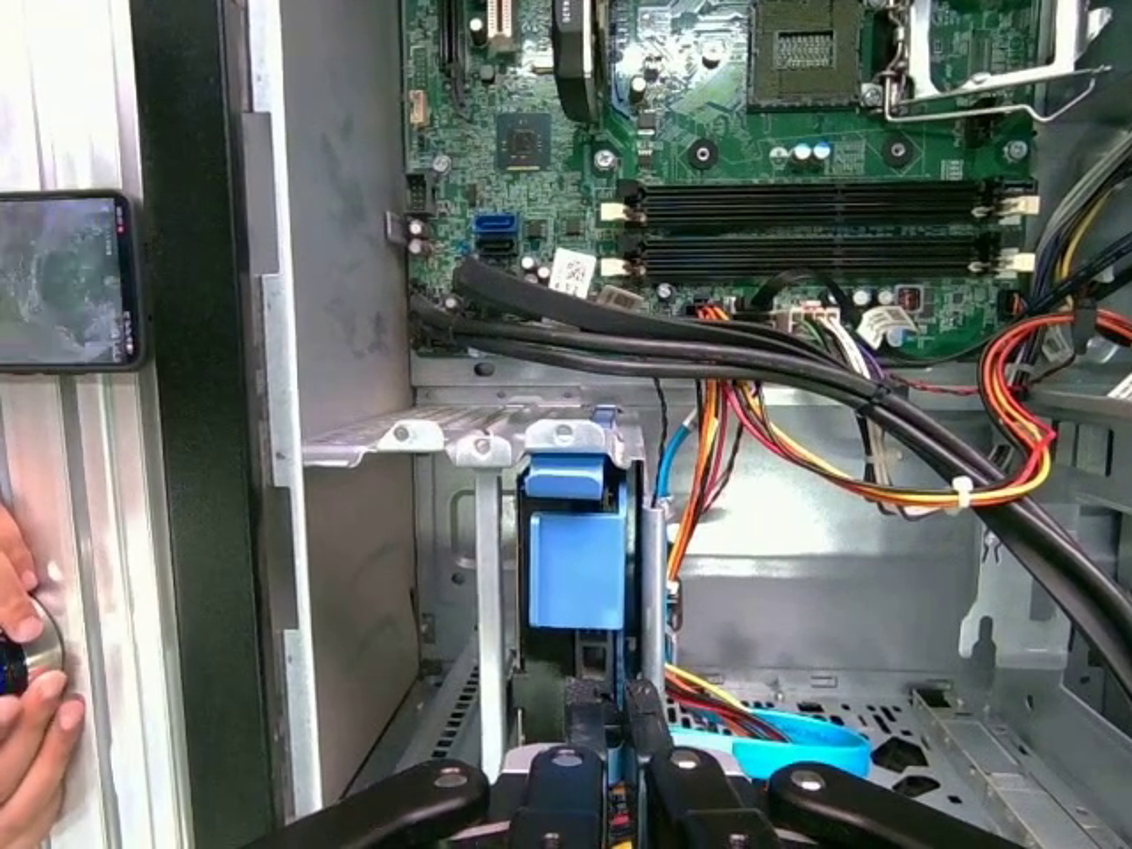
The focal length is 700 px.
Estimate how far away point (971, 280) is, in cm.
27.4
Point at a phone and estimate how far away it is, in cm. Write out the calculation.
Position in the image: (62, 280)
Edges: (74, 190), (74, 370)
Span in pixels = 370 − 190 = 180 px
True span ≈ 8.0 cm
Distance = focal length × true span / span in pixels = 700 × 8.0 / 180 = 31.1 cm
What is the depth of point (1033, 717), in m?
0.269
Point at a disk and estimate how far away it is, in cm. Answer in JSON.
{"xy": [577, 558], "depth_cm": 15.6}
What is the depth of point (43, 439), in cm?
33.6
